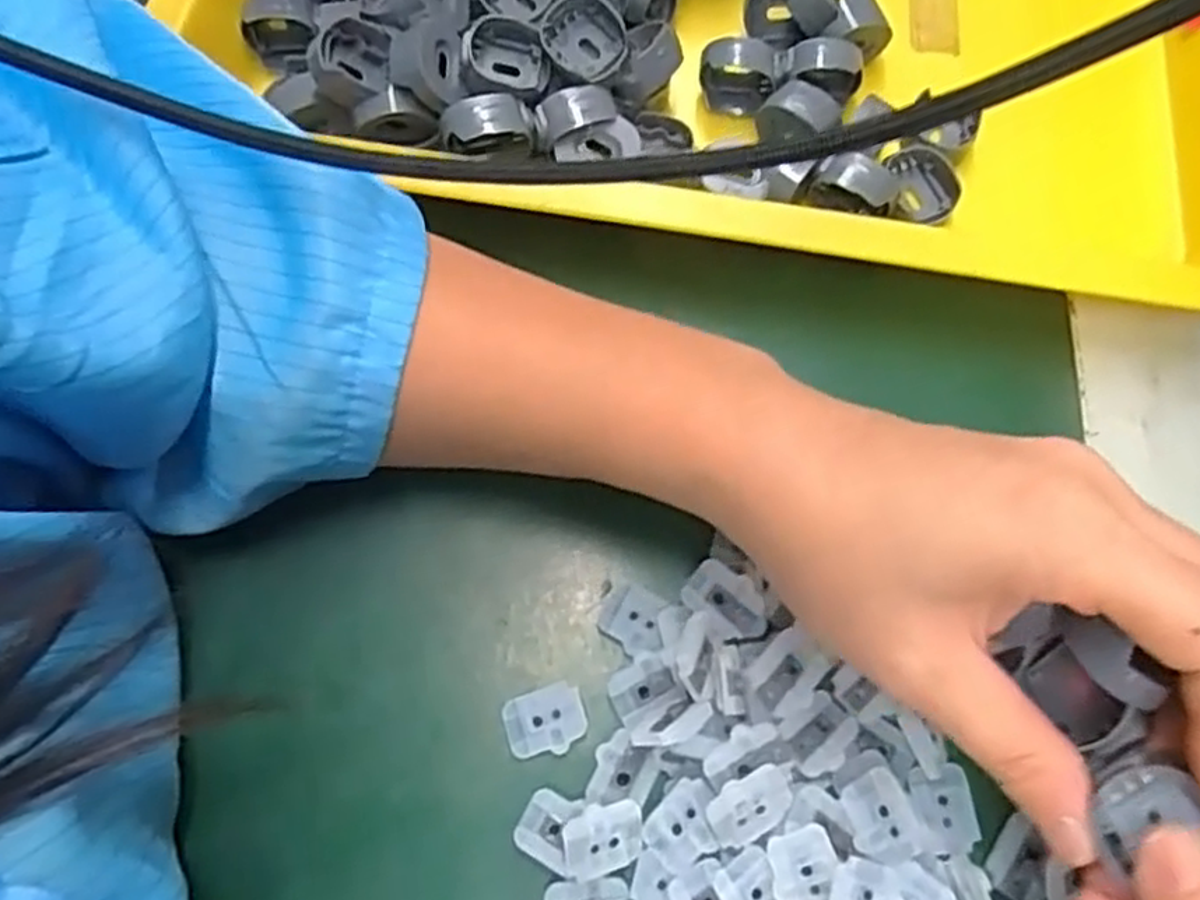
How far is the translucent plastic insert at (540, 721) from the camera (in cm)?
24.6
